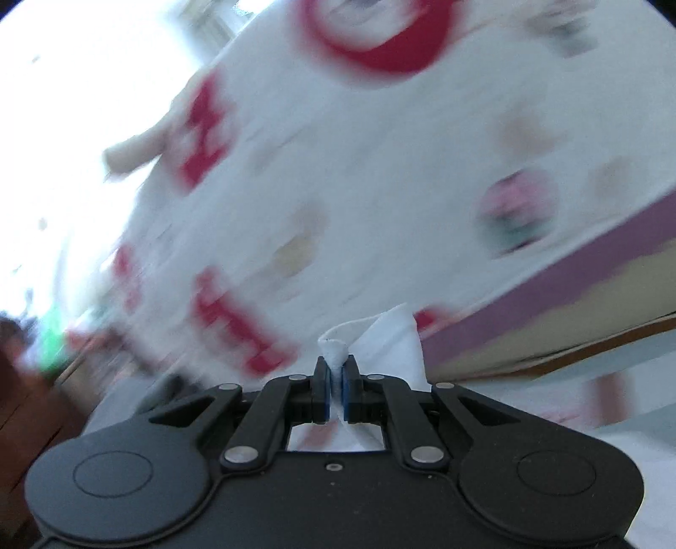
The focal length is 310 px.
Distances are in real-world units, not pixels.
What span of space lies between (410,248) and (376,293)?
3.04 inches

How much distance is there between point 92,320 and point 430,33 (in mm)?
1183

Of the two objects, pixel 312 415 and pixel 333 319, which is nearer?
pixel 312 415

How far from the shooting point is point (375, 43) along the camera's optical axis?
23.2cm

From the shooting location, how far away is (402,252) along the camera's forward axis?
33.6cm

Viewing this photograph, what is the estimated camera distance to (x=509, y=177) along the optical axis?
0.792ft

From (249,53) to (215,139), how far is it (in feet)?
0.433

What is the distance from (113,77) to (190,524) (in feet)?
5.558

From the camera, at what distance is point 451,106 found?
234 millimetres

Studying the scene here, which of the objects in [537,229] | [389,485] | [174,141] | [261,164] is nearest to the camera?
[389,485]

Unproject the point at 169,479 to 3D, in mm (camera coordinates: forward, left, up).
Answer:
(44, 30, -35)

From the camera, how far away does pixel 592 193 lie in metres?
0.201

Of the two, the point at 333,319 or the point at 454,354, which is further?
the point at 333,319

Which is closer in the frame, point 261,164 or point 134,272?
point 261,164

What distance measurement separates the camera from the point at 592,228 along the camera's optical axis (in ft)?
0.704

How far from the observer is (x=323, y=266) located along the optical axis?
1.304 feet

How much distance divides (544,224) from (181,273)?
0.592 m

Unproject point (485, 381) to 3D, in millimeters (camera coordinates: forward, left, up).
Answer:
(350, -190, -115)

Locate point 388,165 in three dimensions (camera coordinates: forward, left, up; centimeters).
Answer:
(29.2, -5.5, 12.3)

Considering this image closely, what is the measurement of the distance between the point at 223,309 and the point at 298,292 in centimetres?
19.0

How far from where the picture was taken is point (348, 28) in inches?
9.25

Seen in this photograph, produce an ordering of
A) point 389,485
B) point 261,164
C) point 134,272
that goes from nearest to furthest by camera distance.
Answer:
point 389,485, point 261,164, point 134,272

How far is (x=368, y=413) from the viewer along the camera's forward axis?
3.62 inches
